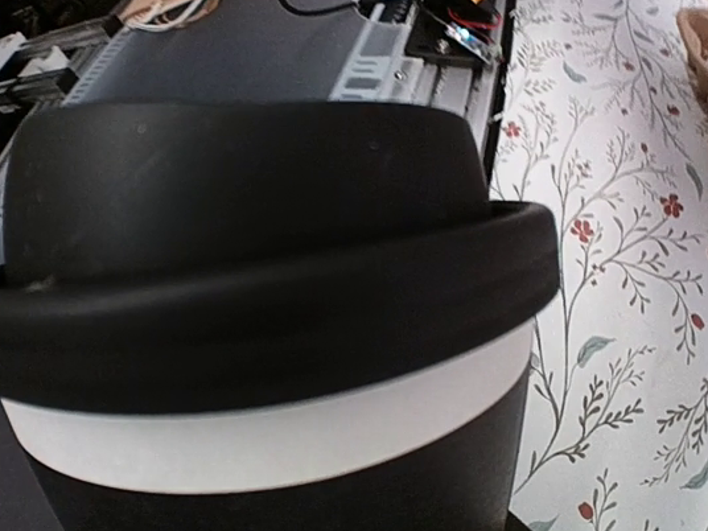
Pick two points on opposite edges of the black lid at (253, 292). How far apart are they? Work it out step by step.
Real size: about 2.8 cm
Opposite edges: (252, 106), (254, 405)
Size in the image = sqrt((254 - 252)^2 + (405 - 106)^2) = 299 px
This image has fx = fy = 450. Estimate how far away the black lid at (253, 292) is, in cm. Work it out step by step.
Distance = focal length * real size / size in the image = 450 * 2.8 / 299 = 4.2 cm
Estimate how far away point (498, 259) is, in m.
0.045
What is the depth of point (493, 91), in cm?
30.9
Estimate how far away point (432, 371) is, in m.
0.045
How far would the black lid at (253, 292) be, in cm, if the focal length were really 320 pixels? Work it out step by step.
Distance = focal length * real size / size in the image = 320 * 2.8 / 299 = 3.0 cm
